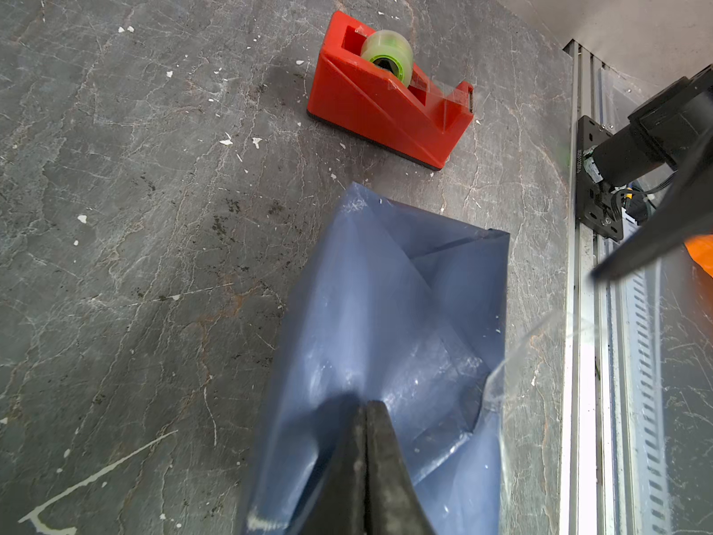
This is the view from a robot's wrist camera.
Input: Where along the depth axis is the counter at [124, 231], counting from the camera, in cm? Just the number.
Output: 20.3
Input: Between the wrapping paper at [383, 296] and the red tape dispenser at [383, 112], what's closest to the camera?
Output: wrapping paper
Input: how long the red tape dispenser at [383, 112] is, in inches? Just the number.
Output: 5.6
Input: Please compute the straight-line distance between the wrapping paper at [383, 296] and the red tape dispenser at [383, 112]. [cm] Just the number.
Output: 21.9
